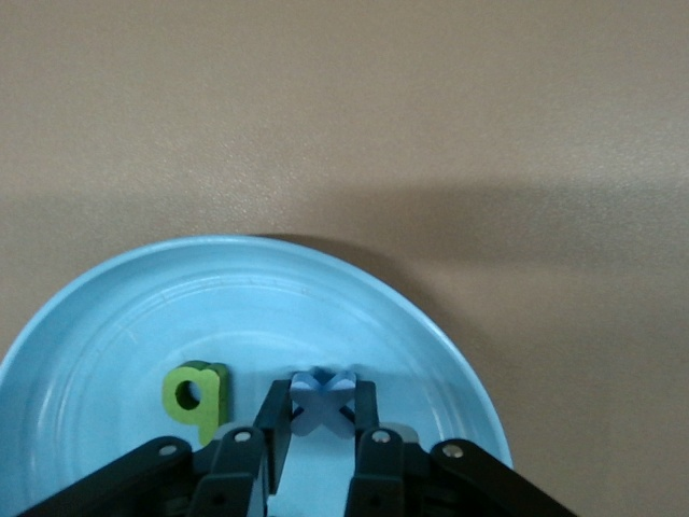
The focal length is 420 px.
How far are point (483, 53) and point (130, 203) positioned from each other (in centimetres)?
14.7

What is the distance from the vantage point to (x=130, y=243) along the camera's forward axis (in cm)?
17.0

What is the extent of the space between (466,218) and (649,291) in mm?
74

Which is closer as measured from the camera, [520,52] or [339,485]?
[520,52]

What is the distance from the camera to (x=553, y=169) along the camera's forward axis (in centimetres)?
15.3

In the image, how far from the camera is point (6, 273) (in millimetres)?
176

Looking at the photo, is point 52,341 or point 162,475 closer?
point 162,475

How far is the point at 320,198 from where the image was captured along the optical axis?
6.34 inches

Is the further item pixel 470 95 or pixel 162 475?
pixel 470 95

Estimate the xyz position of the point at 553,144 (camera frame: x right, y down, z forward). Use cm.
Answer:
(7.6, -4.3, 15.2)

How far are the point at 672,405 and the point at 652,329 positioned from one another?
3.2 centimetres

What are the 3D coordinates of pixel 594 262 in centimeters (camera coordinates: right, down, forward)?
(9.3, 0.0, 15.6)

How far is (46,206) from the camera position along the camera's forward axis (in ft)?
0.559

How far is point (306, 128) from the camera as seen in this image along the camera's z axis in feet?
0.519

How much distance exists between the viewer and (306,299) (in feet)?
0.517

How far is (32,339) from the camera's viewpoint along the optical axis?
150mm

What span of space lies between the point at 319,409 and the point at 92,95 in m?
0.150

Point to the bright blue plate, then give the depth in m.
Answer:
(98, 324), 0.162 m
